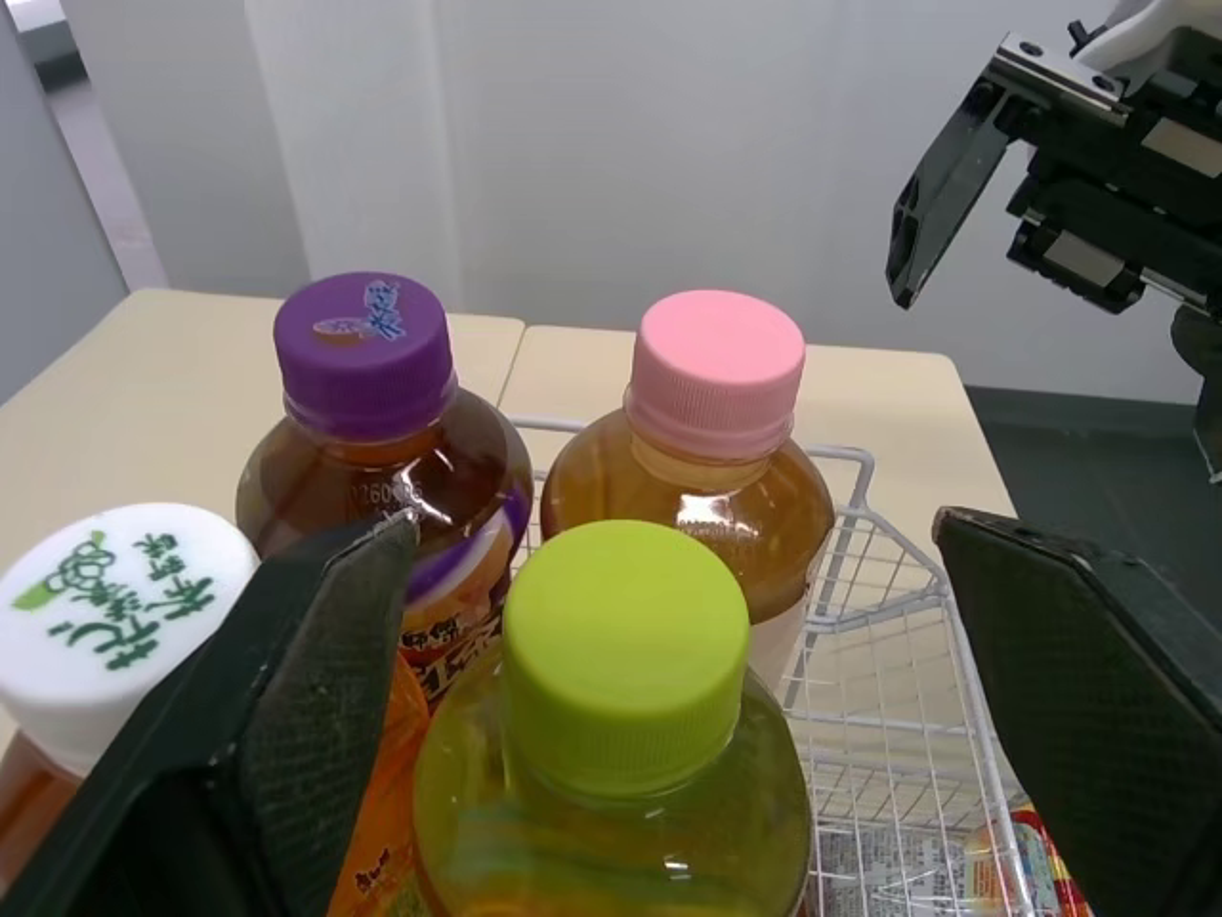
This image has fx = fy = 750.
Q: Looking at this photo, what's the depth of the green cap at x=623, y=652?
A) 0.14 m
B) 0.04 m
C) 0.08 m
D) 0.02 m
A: C
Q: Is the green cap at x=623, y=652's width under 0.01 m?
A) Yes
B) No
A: B
